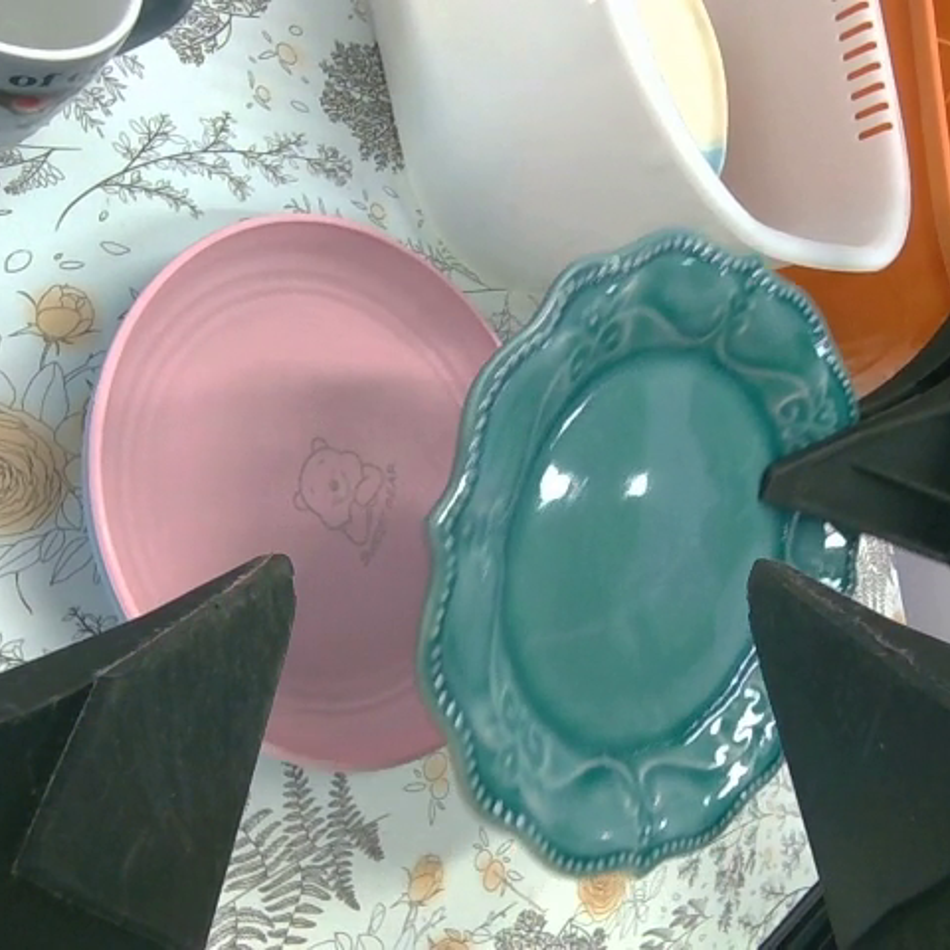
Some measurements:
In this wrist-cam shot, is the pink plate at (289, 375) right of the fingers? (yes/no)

No.

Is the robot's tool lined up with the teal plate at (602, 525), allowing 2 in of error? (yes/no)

No.

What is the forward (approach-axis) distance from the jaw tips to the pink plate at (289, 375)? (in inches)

Approx. 5.2 in.

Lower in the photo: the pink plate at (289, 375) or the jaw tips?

The jaw tips are lower in the photo.

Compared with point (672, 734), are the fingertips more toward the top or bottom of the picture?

The fingertips are nearer the top of the picture than point (672, 734).

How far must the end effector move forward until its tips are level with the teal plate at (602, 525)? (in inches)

2.7 in more.

